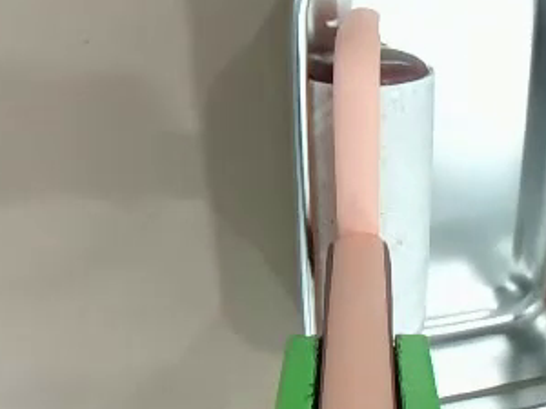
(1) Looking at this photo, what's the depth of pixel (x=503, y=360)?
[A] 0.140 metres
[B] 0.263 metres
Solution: [B] 0.263 metres
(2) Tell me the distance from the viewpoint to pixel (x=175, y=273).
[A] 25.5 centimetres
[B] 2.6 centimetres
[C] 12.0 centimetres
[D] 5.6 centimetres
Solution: [A] 25.5 centimetres
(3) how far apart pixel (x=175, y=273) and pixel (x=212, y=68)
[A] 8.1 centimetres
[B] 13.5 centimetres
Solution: [A] 8.1 centimetres
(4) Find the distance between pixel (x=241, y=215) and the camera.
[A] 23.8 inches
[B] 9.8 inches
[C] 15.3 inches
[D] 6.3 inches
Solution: [B] 9.8 inches
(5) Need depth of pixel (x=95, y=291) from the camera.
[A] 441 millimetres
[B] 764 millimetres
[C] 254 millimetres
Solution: [C] 254 millimetres
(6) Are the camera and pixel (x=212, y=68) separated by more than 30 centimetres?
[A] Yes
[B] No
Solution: [B] No
